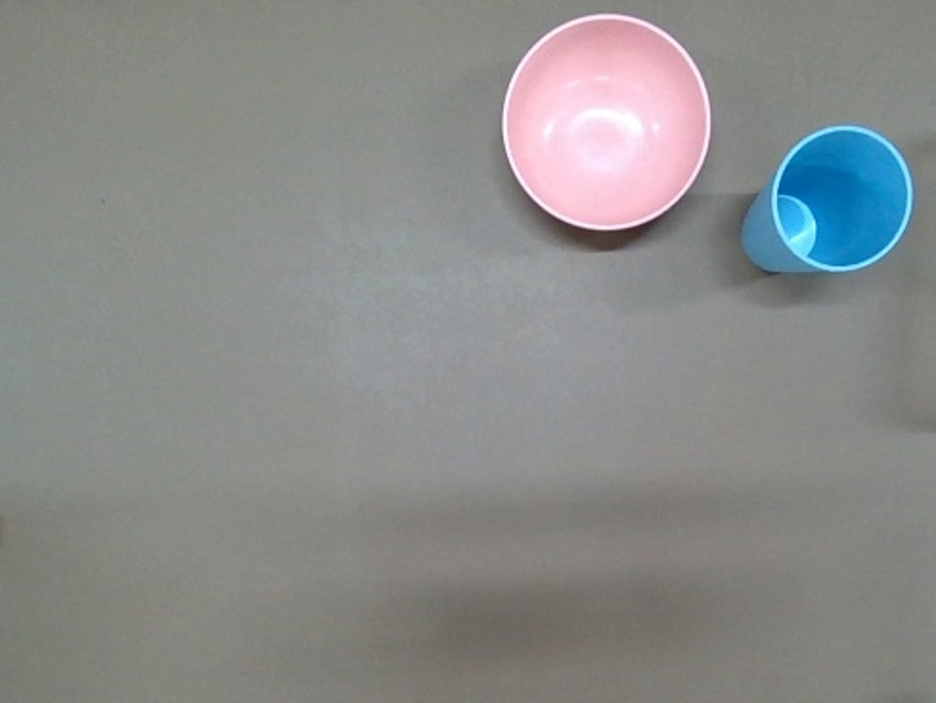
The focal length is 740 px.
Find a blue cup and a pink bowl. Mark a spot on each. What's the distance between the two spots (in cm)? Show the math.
Blue cup: at (835, 207), depth ≈ 50.4 cm
Pink bowl: at (605, 125), depth ≈ 51.8 cm
Difference across the image ≈ 16.8 cm
Depth difference = 51.8 - 50.4 = 1.4 cm
Distance = √(difference across the image² + depth difference²) = √(16.8² + 1.4²) = 16.9 cm
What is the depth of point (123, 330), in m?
0.546
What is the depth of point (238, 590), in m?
0.566
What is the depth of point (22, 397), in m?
0.551
